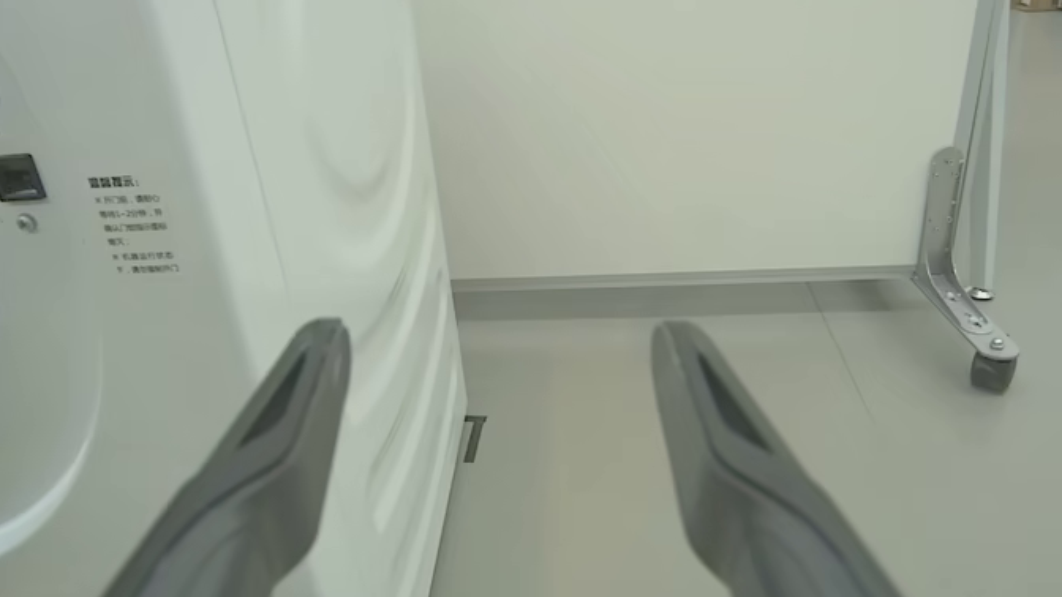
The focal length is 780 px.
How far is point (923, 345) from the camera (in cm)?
98.4
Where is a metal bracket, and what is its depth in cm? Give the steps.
Position in the image: (937, 278)
Endpoints: (929, 182), (985, 386)
Size in the image = √((985 - 929)² + (386 - 182)²) = 212 px
Actual size ≈ 26.0 cm
Depth = focal length · actual size / size in the image = 780 · 26.0 / 212 = 95.7 cm
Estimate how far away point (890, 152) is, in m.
0.935
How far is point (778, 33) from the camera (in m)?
0.883
